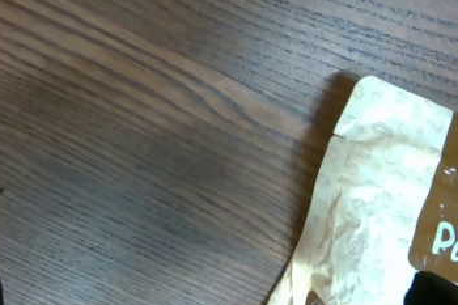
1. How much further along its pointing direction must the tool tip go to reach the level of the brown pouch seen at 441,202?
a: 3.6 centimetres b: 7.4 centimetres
b
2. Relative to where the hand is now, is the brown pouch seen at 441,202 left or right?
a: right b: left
a
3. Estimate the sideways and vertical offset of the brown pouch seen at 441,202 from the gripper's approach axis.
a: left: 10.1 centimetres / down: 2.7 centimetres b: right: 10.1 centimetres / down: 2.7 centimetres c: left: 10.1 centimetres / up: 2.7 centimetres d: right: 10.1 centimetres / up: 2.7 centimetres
b
